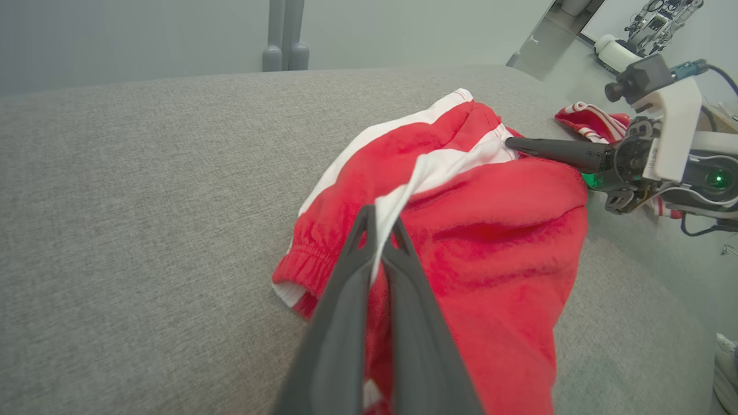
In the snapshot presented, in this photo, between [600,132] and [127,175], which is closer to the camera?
[127,175]

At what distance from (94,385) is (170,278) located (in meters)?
0.047

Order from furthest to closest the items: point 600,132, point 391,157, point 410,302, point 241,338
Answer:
1. point 600,132
2. point 391,157
3. point 241,338
4. point 410,302

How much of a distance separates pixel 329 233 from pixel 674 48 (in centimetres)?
354.5

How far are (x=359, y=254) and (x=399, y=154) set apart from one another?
5.76 inches

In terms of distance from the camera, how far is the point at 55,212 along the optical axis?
131 mm

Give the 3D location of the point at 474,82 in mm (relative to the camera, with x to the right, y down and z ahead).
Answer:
(156, -171, 413)

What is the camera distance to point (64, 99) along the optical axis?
0.600ft

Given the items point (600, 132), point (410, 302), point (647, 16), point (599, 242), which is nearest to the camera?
point (410, 302)

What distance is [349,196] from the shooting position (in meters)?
0.154

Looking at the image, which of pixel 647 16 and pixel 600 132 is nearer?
pixel 600 132

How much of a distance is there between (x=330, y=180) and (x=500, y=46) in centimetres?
103.0

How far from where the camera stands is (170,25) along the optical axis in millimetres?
412

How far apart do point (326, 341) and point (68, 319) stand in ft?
0.415

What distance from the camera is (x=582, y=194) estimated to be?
9.16 inches

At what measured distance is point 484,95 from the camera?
388 millimetres

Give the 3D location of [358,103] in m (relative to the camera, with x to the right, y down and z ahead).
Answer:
(-0.011, -0.093, 0.274)

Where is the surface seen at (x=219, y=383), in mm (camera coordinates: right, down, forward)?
(-61, 76, 112)

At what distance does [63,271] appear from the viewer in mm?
117

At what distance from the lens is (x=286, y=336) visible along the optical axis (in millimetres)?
129

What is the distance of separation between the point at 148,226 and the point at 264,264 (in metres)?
0.062

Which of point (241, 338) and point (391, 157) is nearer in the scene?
point (241, 338)

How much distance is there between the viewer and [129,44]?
0.398m
